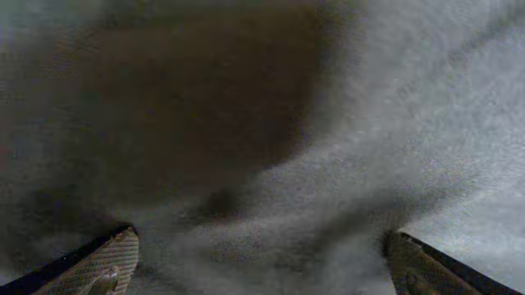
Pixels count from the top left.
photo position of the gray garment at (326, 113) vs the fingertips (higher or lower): higher
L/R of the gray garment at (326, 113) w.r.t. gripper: right
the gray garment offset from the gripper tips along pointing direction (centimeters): 1.2
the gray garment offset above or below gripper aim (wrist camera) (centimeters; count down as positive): -4.4
